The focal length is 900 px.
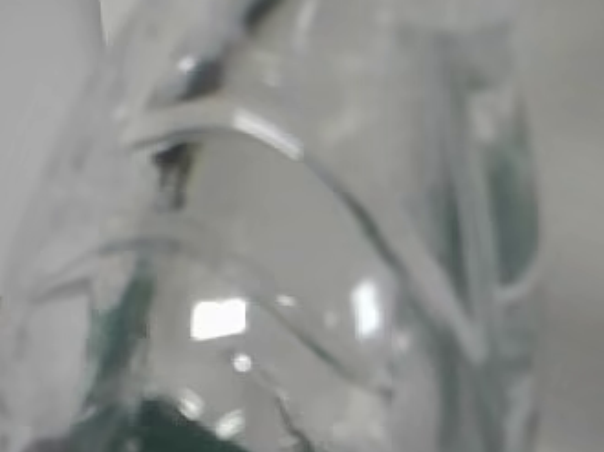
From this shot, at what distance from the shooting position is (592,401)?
0.264 meters

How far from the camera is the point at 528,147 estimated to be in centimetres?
26.2

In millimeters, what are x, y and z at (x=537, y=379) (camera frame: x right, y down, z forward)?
(68, 45, 270)

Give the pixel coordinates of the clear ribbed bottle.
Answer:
(271, 372)

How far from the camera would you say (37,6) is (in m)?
0.416

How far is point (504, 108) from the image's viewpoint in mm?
266

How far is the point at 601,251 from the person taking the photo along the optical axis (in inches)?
9.92

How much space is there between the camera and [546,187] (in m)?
0.261

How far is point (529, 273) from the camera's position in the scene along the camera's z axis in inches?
10.53

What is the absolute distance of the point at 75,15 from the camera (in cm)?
43.0

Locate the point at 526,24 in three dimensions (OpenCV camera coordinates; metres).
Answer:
(0.060, -0.055, 0.255)
